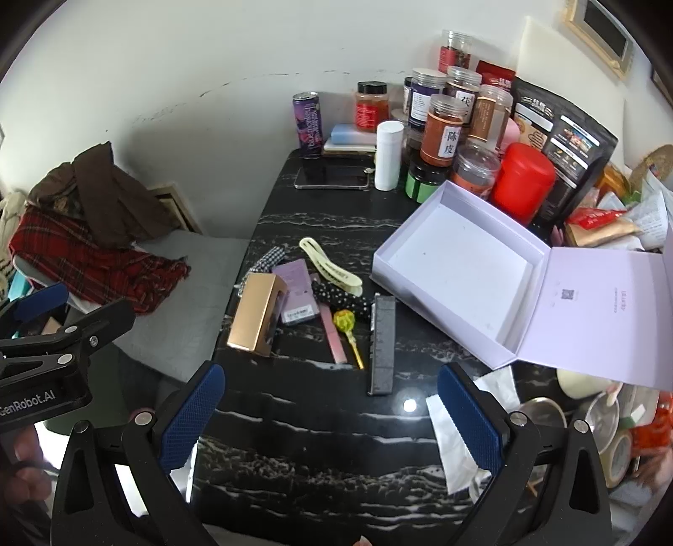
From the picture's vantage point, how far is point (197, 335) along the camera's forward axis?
0.64 m

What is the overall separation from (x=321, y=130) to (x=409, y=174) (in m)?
0.24

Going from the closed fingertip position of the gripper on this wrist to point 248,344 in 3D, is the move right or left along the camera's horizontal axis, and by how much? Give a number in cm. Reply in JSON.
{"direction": "left", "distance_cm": 9.8}

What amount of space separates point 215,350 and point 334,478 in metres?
0.23

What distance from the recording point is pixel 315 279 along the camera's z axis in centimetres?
35.8

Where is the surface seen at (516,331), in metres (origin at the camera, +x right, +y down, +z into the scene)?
(0.252, 0.061, 0.283)

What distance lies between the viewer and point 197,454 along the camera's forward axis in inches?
10.03

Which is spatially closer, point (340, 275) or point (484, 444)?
point (484, 444)

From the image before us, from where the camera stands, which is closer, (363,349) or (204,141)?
(363,349)

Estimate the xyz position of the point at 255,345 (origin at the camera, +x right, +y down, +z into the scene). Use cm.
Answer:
(-8.7, 6.8, 28.4)

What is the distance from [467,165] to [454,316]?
0.25 meters

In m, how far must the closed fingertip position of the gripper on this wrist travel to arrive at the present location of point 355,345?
0.19

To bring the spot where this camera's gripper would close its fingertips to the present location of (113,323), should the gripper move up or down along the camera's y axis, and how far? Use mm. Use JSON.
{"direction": "up", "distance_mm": 17}

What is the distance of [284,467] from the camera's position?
0.25 meters

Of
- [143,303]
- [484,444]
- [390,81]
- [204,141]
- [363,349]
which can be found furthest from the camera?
[143,303]

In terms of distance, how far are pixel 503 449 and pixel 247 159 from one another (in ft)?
2.44

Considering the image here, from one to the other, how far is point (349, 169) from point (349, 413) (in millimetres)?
445

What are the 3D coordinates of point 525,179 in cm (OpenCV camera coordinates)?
(30.8, -16.9, 30.0)

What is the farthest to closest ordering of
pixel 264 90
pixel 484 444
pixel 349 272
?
pixel 264 90, pixel 349 272, pixel 484 444

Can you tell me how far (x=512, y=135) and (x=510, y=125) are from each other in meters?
0.02

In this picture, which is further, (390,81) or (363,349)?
(390,81)

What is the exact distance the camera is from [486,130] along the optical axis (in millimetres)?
290

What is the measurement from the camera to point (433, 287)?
1.150 ft

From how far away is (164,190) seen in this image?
0.72m

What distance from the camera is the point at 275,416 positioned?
0.924ft

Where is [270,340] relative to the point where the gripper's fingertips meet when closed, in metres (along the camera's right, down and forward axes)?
(-0.077, 0.031, 0.182)

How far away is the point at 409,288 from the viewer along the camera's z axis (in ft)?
1.02
